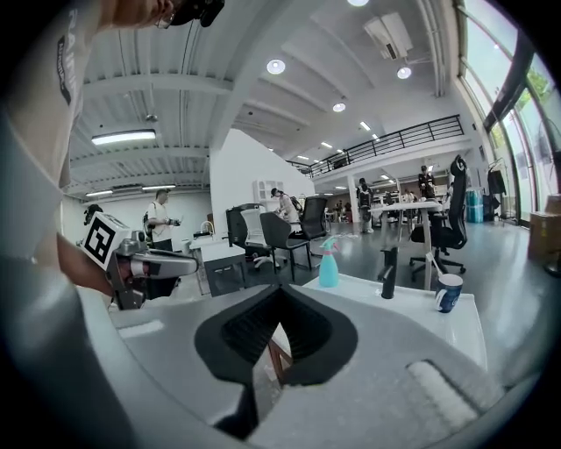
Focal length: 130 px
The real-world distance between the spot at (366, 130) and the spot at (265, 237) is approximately 7.95 m.
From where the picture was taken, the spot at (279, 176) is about 4.16 m away.
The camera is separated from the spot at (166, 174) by 3.31 m.
